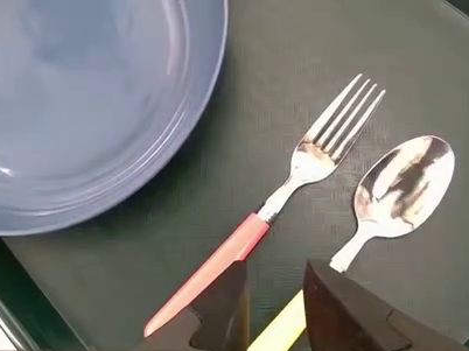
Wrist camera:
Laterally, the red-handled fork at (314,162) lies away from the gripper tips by 35 mm right.
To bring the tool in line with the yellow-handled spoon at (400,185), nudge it right.
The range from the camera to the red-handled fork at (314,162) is 232 mm.
